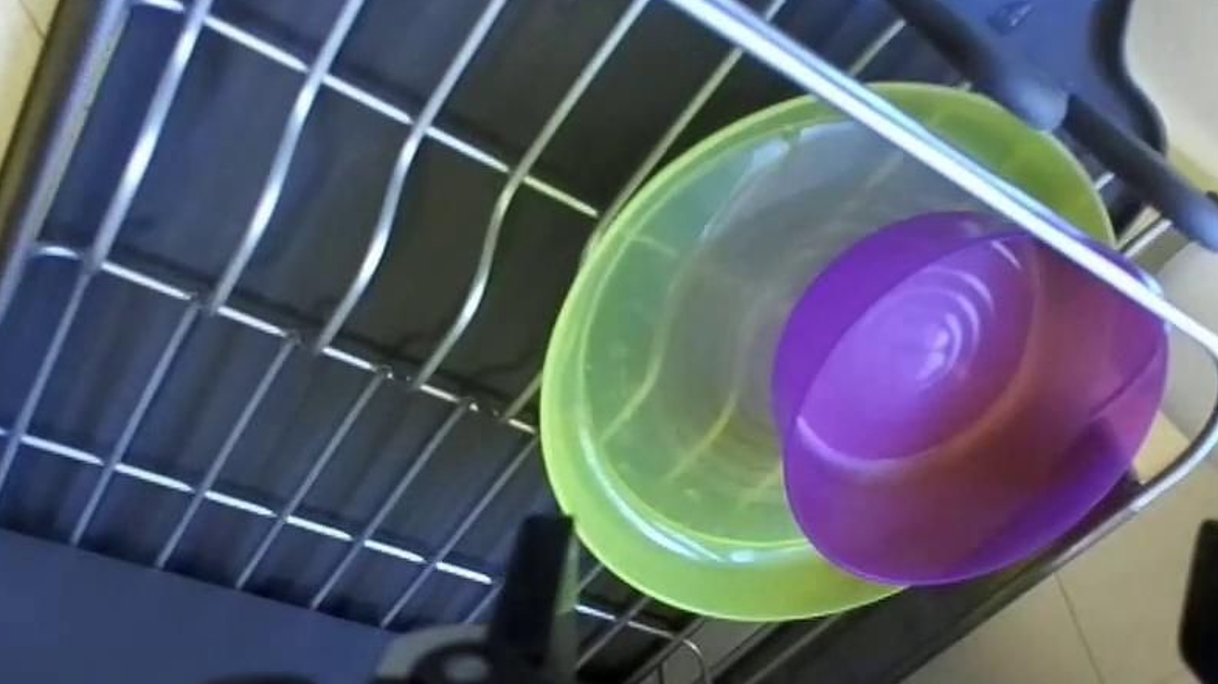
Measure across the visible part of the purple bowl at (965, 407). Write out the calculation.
Physical span: about 11.5 cm
Opposite edges: (790, 315), (1096, 501)
Span in pixels = sqrt((1096 - 790)^2 + (501 - 315)^2) = 358 px
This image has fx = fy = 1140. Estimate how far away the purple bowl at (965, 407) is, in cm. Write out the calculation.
Depth = focal length * physical span / span in pixels = 1140 * 11.5 / 358 = 36.6 cm
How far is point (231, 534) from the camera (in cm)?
41.7
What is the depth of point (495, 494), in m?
0.424
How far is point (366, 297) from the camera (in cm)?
36.0
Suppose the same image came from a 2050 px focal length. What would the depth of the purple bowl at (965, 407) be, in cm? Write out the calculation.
Depth = focal length * physical span / span in pixels = 2050 * 11.5 / 358 = 65.9 cm
